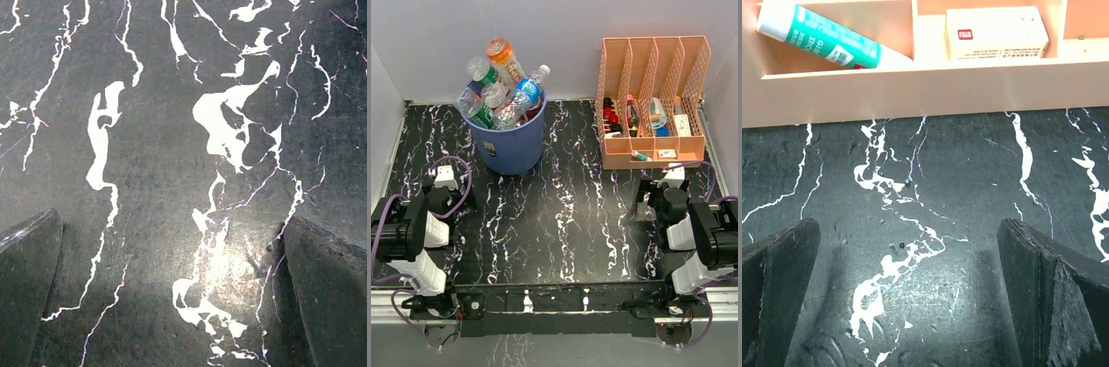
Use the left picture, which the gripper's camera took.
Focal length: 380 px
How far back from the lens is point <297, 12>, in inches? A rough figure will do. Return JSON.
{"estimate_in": 7}

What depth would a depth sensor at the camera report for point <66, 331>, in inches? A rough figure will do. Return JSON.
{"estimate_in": 5}

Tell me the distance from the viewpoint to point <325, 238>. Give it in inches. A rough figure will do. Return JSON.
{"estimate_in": 5}

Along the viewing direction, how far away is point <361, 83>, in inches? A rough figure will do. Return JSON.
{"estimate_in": 7}

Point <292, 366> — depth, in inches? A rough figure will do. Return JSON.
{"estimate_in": 5}

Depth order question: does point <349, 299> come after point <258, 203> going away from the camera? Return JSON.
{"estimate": false}

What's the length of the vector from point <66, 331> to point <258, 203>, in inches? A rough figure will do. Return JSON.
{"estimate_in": 4}

